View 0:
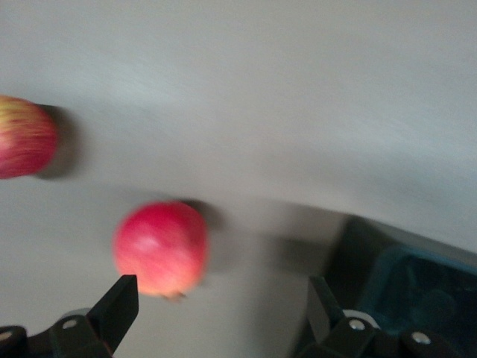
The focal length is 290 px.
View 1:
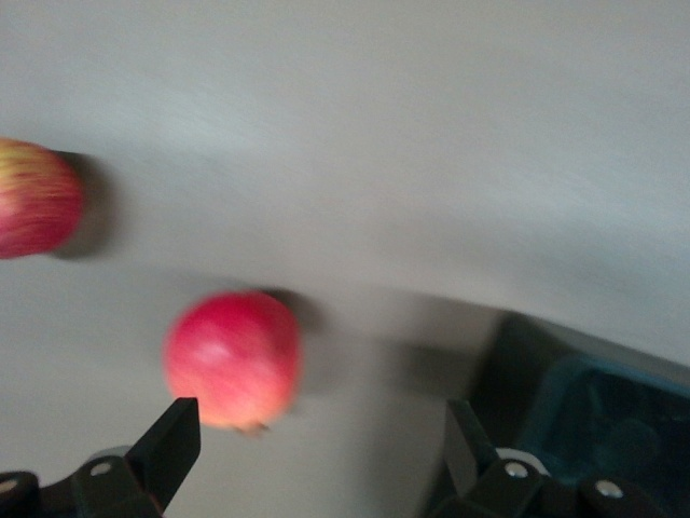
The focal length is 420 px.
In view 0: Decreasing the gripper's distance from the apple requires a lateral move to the left.
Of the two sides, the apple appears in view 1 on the left.
